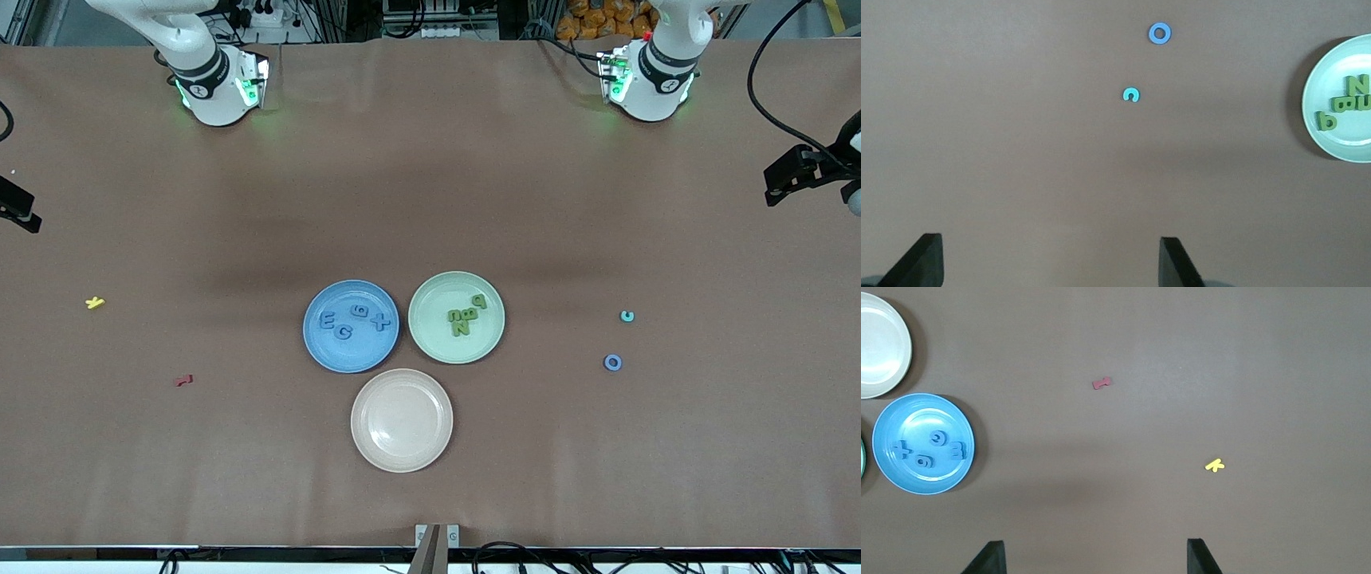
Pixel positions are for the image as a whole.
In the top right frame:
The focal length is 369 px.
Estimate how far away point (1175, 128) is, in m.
0.603
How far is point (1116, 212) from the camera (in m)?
0.630
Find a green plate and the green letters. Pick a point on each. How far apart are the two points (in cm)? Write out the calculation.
Green plate: pixel (1338, 143), depth ≈ 58.1 cm
Green letters: pixel (1349, 100), depth ≈ 56.7 cm
Gap in the image plane ≈ 6.8 cm
Depth gap = 58.1 − 56.7 = 1.4 cm
Distance = √(gap in the image plane² + depth gap²) = √(6.8² + 1.4²) = 6.9 cm
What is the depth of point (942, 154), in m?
0.631
